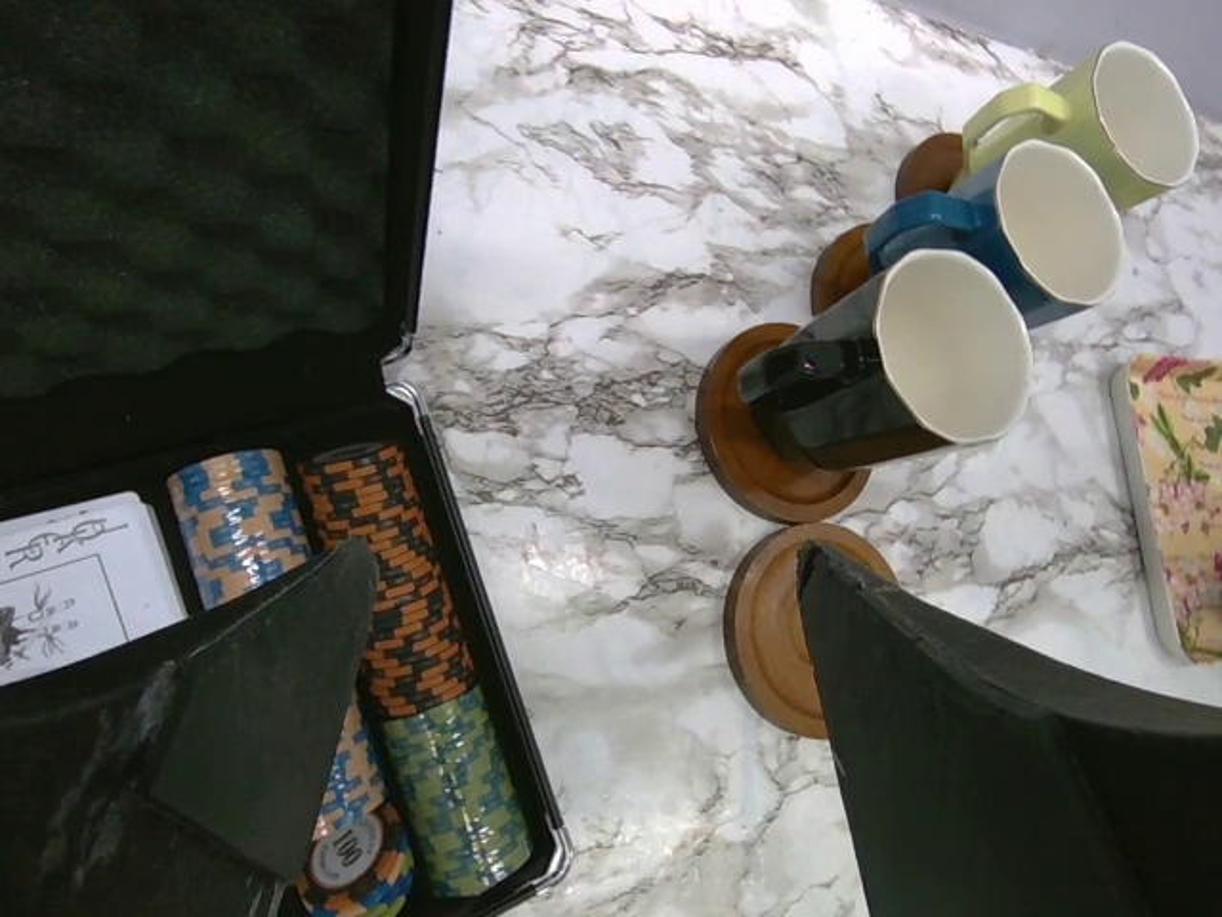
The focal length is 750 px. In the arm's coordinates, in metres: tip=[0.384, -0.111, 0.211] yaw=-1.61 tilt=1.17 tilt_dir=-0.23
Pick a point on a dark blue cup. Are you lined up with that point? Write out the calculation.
Dark blue cup: at (1037, 218)
Spot straight below the gripper: (443, 609)
Offset right in the image ≈ 0.253 m
Offset up in the image ≈ 0.182 m
Image right, in the arm's axes = (cos(yaw), sin(yaw)) = (cos(-1.61), sin(-1.61)) = (-0.039, -0.999)
Image up, in the arm's axes = (-sin(yaw), cos(yaw)) = (0.999, -0.039)
Move = offset right × image right + offset up × image up = 0.253 × (-0.039, -0.999) + 0.182 × (0.999, -0.039) = (0.172, -0.260) m
Goal = tip + move = (0.384, -0.111) + (0.172, -0.260) = (0.556, -0.371) m
Length of the move = √(0.172² + (-0.260)²) = 0.312 m
Lined up (within 0.02 m)? 0.312 ≥ 0.02, so no
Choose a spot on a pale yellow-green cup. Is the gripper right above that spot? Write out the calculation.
Pale yellow-green cup: at (1117, 109)
Spot straight below the gripper: (443, 609)
Offset right in the image ≈ 0.322 m
Offset up in the image ≈ 0.261 m
Image right, in the arm's axes = (cos(yaw), sin(yaw)) = (cos(-1.61), sin(-1.61)) = (-0.039, -0.999)
Image up, in the arm's axes = (-sin(yaw), cos(yaw)) = (0.999, -0.039)
Move = offset right × image right + offset up × image up = 0.322 × (-0.039, -0.999) + 0.261 × (0.999, -0.039) = (0.248, -0.332) m
Goal = tip + move = (0.384, -0.111) + (0.248, -0.332) = (0.632, -0.443) m
Length of the move = √(0.248² + (-0.332)²) = 0.414 m
Lined up (within 0.02 m)? 0.414 ≥ 0.02, so no
